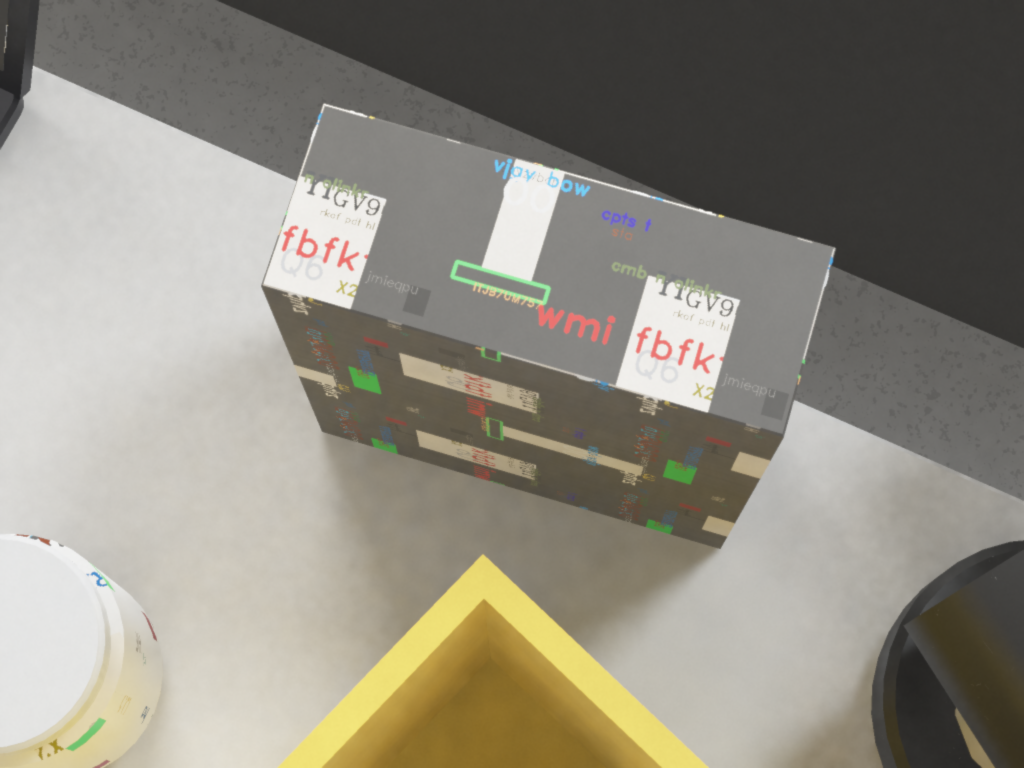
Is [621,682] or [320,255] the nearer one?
[320,255]

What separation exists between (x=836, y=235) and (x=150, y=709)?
777 millimetres

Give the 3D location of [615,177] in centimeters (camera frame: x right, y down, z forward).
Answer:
(7.6, -15.1, 153.4)

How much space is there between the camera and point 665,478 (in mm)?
742

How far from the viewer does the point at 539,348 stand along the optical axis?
643mm

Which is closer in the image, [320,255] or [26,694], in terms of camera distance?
[320,255]

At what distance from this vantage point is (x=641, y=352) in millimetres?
643

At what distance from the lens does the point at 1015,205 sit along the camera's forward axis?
1.278 meters

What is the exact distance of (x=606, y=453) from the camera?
2.400ft

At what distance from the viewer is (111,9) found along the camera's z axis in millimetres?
1567

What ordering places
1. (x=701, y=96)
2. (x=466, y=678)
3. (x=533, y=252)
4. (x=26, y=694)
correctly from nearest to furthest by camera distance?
(x=533, y=252)
(x=26, y=694)
(x=466, y=678)
(x=701, y=96)

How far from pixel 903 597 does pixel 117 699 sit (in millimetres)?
309

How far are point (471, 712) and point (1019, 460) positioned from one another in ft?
2.506

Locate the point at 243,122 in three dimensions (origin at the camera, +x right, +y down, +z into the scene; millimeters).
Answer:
(-198, -192, 1545)

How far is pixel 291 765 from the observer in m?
0.651

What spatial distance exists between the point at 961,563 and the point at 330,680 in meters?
0.249

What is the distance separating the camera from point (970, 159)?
49.00 inches

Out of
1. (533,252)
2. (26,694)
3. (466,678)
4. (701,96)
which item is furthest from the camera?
(701,96)

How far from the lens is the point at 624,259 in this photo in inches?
25.58

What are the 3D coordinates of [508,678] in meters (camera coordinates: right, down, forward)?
(-0.001, 0.116, 0.824)

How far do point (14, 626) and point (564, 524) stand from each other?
22.7cm

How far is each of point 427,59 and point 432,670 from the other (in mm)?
856
